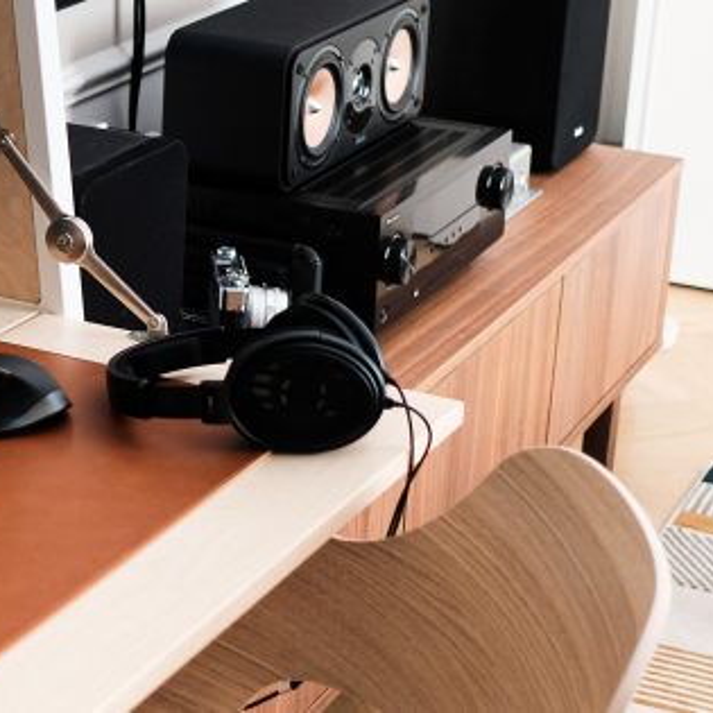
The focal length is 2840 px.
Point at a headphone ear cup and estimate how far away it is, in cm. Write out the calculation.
Position in the image: (304, 390)
Edges: (225, 388), (383, 394)
Size in the image = sqrt((383 - 225)^2 + (394 - 388)^2) = 158 px
Actual size: about 10.8 cm
Depth = focal length * actual size / size in the image = 2840 * 10.8 / 158 = 194.1 cm
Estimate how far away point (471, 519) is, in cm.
192.2
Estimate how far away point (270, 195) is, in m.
2.69
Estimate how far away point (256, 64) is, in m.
2.63
